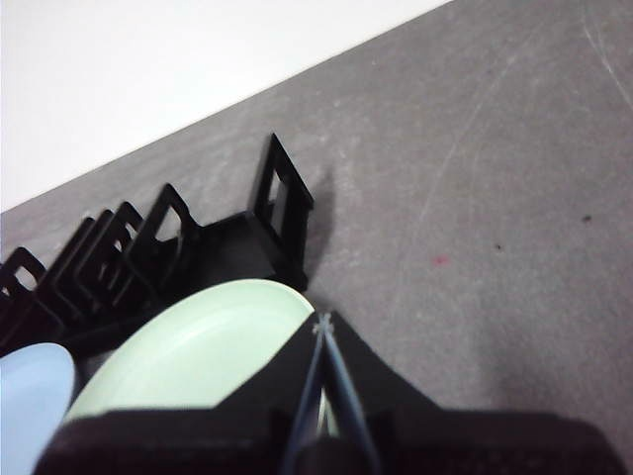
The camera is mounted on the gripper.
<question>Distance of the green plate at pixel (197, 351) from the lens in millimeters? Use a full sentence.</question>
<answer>As far as I can tell, the green plate at pixel (197, 351) is 306 mm from the camera.</answer>
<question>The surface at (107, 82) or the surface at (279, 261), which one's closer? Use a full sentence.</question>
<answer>When the surface at (279, 261) and the surface at (107, 82) are compared by distance to the camera, the closer is the surface at (279, 261).</answer>
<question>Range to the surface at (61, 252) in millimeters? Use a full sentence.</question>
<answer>The camera sees the surface at (61, 252) at a depth of 388 mm.</answer>
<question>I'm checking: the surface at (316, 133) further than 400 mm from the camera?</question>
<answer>yes</answer>
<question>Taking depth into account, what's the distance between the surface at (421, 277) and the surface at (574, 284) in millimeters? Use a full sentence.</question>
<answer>Measured in 3D, the distance from the surface at (421, 277) to the surface at (574, 284) is 88 mm.</answer>
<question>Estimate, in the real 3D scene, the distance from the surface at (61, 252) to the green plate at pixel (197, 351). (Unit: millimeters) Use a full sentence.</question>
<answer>The estimated distance from the green plate at pixel (197, 351) to the surface at (61, 252) is 175 mm.</answer>
